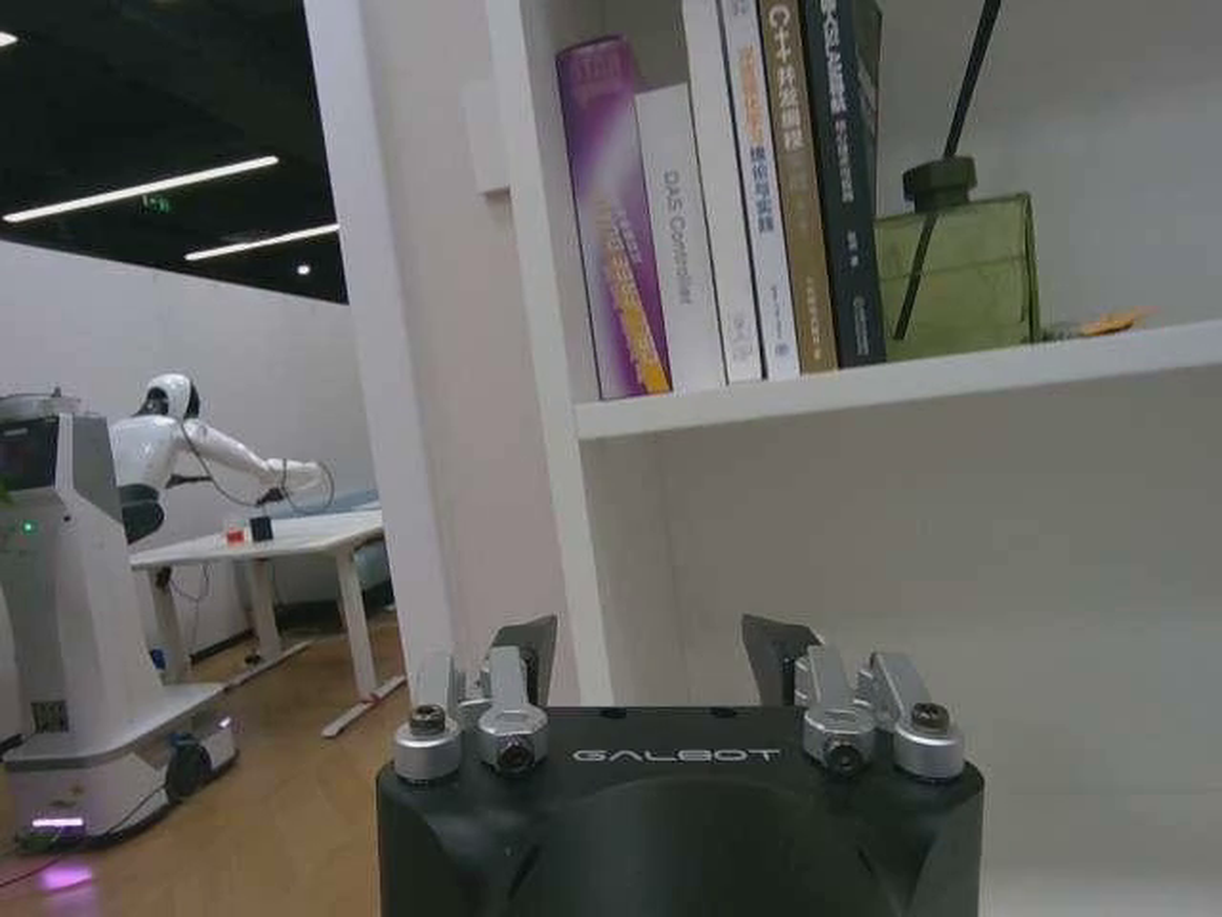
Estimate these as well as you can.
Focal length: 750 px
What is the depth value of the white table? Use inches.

118.2

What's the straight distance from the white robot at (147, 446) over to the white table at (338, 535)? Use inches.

29.8

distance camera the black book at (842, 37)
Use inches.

15.3

